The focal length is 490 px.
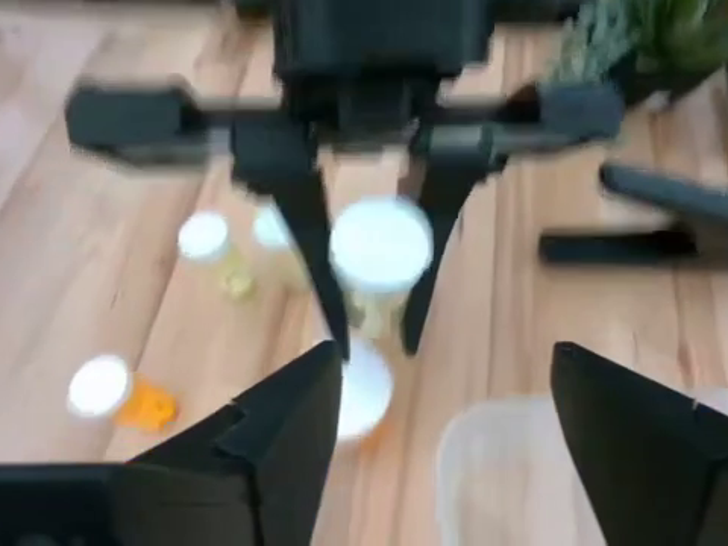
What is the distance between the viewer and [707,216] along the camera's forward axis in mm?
242

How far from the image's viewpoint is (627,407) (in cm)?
7.3

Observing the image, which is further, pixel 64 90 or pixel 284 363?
pixel 64 90

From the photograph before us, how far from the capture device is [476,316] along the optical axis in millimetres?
294

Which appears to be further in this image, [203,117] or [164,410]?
[164,410]

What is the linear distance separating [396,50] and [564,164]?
268 millimetres

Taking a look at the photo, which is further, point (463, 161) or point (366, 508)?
point (366, 508)

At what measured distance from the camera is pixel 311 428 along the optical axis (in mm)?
82

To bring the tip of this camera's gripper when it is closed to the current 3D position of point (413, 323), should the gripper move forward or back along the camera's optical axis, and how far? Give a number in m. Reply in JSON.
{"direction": "forward", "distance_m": 0.073}

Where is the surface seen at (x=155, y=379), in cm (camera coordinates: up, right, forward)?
(-6.3, -12.1, 29.7)

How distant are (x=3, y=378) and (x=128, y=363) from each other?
0.240 ft

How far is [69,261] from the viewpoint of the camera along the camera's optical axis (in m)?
0.340

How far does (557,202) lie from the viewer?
12.80 inches

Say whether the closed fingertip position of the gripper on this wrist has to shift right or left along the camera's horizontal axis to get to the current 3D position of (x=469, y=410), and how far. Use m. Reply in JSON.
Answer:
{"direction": "right", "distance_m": 0.039}

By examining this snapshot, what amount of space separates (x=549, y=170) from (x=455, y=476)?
0.705 feet

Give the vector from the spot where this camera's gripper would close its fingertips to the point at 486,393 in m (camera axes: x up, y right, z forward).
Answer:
(-0.049, 0.049, 0.165)

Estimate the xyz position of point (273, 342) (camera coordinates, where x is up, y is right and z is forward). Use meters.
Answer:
(-0.041, -0.053, 0.300)

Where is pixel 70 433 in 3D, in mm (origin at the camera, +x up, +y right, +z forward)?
(-90, -163, 287)

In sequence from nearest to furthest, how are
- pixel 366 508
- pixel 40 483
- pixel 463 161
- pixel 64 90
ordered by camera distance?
1. pixel 40 483
2. pixel 463 161
3. pixel 366 508
4. pixel 64 90

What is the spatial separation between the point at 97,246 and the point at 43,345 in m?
0.070

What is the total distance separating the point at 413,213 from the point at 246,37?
14.41 inches

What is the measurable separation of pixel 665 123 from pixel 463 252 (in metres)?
0.191

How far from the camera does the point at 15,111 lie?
40.8cm

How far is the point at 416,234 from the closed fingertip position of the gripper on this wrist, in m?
0.037

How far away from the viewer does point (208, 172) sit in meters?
0.364

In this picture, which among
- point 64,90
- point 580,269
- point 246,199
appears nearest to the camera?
point 580,269

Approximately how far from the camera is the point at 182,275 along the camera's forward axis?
1.072 feet
